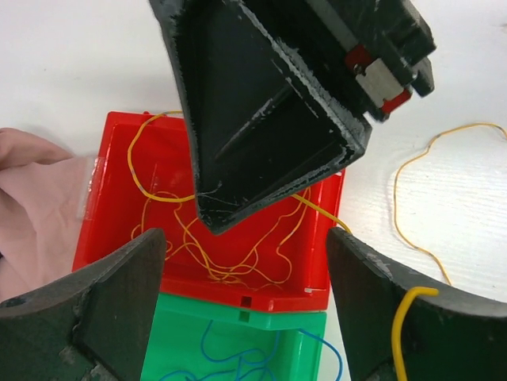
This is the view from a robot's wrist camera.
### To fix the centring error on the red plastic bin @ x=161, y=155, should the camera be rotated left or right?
left

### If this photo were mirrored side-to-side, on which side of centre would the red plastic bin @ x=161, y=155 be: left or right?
right

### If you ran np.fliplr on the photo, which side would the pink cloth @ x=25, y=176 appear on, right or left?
right

